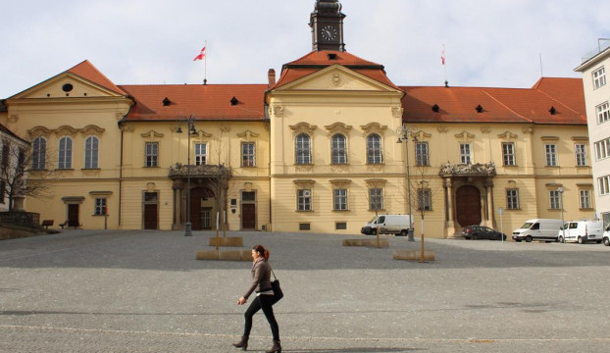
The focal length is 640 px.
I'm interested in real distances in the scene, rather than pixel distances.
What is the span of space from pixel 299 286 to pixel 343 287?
3.71ft

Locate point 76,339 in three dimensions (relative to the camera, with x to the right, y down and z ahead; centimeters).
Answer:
(-354, 253, 995)

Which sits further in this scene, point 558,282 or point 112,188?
point 112,188

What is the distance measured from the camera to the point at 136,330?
1089 cm

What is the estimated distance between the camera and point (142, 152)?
4945 cm

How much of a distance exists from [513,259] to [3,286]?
700 inches

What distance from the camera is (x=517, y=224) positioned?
5031 centimetres

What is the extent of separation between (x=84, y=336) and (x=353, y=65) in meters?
42.9

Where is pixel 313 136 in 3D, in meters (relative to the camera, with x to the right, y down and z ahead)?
(0.64, -3.06, 49.05)

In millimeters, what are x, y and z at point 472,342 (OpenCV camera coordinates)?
(2711, 2694, 10402)

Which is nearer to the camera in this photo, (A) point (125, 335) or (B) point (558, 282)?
(A) point (125, 335)

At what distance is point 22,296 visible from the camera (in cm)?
1386

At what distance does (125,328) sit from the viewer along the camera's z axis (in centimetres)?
1104

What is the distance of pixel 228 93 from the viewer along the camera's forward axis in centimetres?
5424

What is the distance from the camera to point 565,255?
26977 millimetres

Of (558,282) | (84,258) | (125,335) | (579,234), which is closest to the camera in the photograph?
(125,335)

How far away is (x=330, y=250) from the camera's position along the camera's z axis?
87.2ft

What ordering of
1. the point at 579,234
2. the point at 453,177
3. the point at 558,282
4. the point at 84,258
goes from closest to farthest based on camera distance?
the point at 558,282 → the point at 84,258 → the point at 579,234 → the point at 453,177

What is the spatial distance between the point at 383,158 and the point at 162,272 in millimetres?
32683

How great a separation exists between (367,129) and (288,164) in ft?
22.0

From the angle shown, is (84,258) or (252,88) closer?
(84,258)

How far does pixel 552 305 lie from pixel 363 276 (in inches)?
229

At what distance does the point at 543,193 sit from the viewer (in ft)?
169
